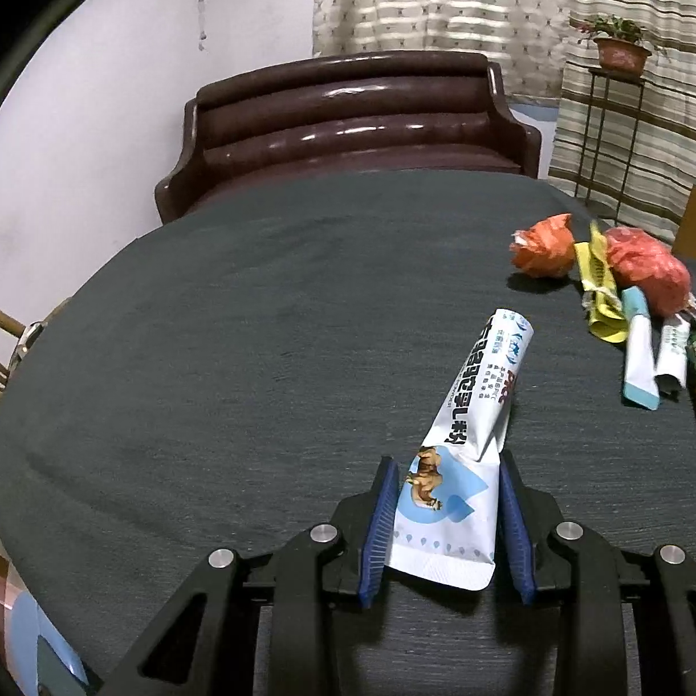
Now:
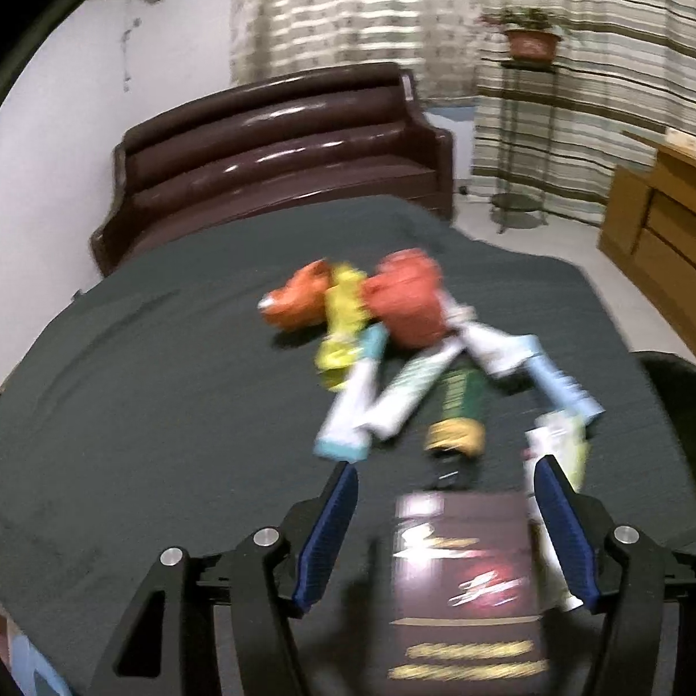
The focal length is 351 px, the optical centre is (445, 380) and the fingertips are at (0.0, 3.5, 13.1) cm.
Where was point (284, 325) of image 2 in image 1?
[535, 268]
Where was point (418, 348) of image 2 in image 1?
[663, 317]
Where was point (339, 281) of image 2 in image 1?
[592, 238]
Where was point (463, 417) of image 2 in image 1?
out of view
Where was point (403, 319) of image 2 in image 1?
[666, 287]
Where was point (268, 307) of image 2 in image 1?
[526, 246]
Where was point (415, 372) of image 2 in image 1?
[674, 337]
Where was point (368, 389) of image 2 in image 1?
[649, 344]
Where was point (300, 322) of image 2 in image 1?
[550, 269]
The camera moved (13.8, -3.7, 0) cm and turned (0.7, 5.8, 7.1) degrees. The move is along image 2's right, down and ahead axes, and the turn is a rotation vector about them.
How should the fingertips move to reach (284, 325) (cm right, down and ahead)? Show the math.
Same point in image 1: (535, 268)
Lens distortion: too large to triangulate
Depth by eye ≈ 21.8 cm
Right of the camera ≈ -10.9 cm
Down from the camera ≈ -3.7 cm
Offset = (right, down, depth) - fingertips = (-10.9, -3.7, 21.8) - (0.0, 3.5, 13.1) = (-10.9, -7.2, 8.7) cm
Would closing now pinch that exact spot? no
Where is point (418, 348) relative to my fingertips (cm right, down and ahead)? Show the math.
Same point in image 1: (663, 317)
Lens distortion: too large to triangulate
Depth by eye ≈ 21.4 cm
Right of the camera = (x - centre x) * depth / focal length = (418 - 445) * 21.4 / 351 = -1.6 cm
Down from the camera = (y - centre y) * depth / focal length = (348 - 380) * 21.4 / 351 = -2.0 cm
Offset = (right, down, depth) - fingertips = (-1.6, -2.0, 21.4) - (0.0, 3.5, 13.1) = (-1.6, -5.5, 8.3) cm
Would closing now pinch that exact spot? no
